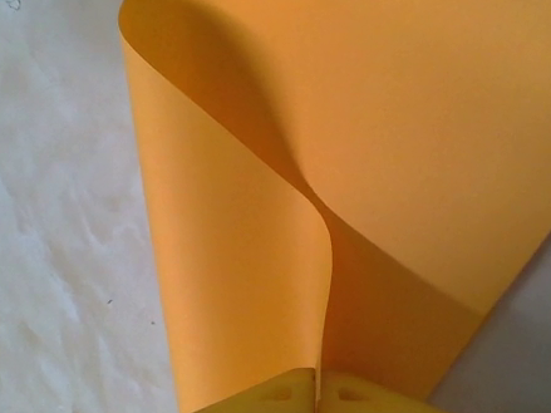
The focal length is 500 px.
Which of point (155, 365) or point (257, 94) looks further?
point (155, 365)

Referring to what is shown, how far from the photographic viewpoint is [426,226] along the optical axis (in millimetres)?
85

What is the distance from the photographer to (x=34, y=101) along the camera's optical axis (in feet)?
0.49

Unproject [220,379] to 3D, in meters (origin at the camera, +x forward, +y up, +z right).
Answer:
(0.111, -0.039, -0.012)

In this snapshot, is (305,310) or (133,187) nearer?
(305,310)

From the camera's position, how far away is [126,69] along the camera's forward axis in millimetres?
122

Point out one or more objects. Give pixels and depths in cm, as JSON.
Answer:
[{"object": "paper", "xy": [460, 116], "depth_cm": 8.0}]

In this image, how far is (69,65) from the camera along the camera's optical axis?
0.455 ft

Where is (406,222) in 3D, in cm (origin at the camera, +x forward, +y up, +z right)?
(8.6, -0.3, 2.3)

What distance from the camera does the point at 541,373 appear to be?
0.249 ft

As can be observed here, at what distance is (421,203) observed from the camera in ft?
0.28

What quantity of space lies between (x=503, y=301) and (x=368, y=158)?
34mm

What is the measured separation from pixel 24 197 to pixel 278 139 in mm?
95

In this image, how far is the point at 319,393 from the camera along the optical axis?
7.9 cm

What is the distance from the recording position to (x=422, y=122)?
8.4cm

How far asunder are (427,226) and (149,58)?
0.239 feet

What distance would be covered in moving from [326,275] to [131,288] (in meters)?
0.06

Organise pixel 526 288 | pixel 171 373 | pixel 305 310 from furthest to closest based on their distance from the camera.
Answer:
pixel 171 373 → pixel 305 310 → pixel 526 288
